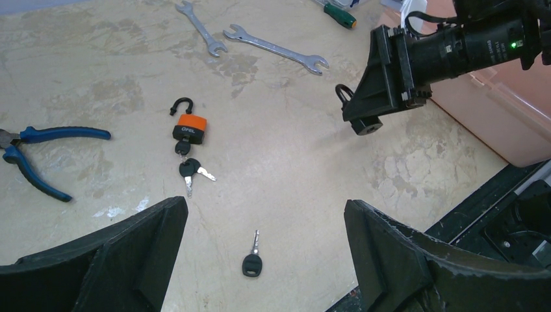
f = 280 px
Must the gripper travel right to line up horizontally with the lock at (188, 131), which stays where it is? Return JSON.
=> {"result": false}
Is the key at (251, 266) within 60 centimeters of the gripper's fingertips, taking the shortest straight path? Return JSON.
=> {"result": true}
Quick one: in the image, is the lock down or up from the key? Return JSON.
=> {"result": "up"}
Is the gripper's fingertip position past the lock after moving 40 centimeters forward? Return JSON.
=> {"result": true}
